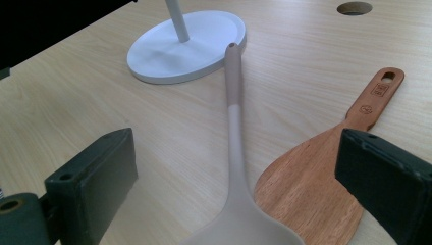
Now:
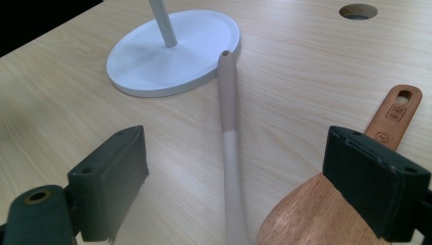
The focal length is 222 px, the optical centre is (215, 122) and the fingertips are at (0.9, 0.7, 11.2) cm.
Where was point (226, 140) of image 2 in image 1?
[231, 114]
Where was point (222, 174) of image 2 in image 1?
[227, 141]
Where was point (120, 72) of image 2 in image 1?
[139, 64]
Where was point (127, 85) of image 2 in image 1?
[146, 74]
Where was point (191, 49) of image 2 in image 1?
[201, 43]
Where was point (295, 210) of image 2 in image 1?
[288, 166]
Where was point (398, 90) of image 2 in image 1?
[384, 72]
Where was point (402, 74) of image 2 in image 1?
[390, 59]
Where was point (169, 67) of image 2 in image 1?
[182, 59]
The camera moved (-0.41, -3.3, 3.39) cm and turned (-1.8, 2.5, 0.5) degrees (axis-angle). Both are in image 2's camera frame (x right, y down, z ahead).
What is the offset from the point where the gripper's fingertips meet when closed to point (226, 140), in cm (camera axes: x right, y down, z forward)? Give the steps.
Match in image 1: (231, 114)
Lens distortion: small
Without the rotation = (231, 114) rotated by (1.8, -2.5, -0.5) degrees = (221, 107)
Parallax in y = 107 - 140 = -33 px
Pixels from centre = 107 - 122 = -15 px
Depth = (focal length · move down - pixels from centre · move ahead) / parallax = (222 · (-3.3) - (-15) · 3.39) / (-33) = (-732.6 - (-50.85)) / (-33) = -681.75 / (-33) = 20.7 cm
Right of the camera = (x - centre x) · depth / focal length = (226 - 215) · 20.7 / 222 = 1.0 cm
Down from the camera = (y - centre y) · depth / focal length = (140 - 122) · 20.7 / 222 = 1.7 cm
Offset = (right, down, depth) - fingertips = (1.0, 1.7, 20.7) - (0.9, 0.7, 11.2) = (0.1, 1.0, 9.5) cm
Between the fingers? no
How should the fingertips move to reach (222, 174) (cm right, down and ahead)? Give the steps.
Match in image 1: (227, 141)
Lens distortion: small
Without the rotation = (227, 141) rotated by (1.8, -2.5, -0.5) degrees = (217, 134)
Parallax in y = 134 - 174 = -40 px
Pixels from centre = 134 - 122 = 12 px
Depth = (focal length · move down - pixels from centre · move ahead) / parallax = (222 · (-3.3) - 12 · 3.39) / (-40) = (-732.6 - 40.68) / (-40) = -773.28 / (-40) = 19.3 cm
Right of the camera = (x - centre x) · depth / focal length = (222 - 215) · 19.3 / 222 = 0.6 cm
Down from the camera = (y - centre y) · depth / focal length = (174 - 122) · 19.3 / 222 = 4.5 cm
Offset = (right, down, depth) - fingertips = (0.6, 4.5, 19.3) - (0.9, 0.7, 11.2) = (-0.3, 3.8, 8.1) cm
Between the fingers? no
